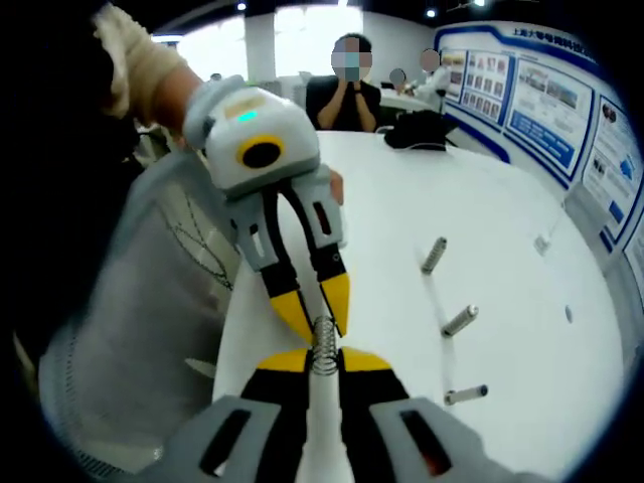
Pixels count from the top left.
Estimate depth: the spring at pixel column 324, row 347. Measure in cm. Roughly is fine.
About 12 centimeters.
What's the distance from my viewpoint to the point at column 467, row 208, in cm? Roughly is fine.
About 36 centimeters.
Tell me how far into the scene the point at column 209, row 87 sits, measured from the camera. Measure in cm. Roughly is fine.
About 9 centimeters.
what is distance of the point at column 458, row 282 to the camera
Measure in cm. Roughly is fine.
About 25 centimeters.
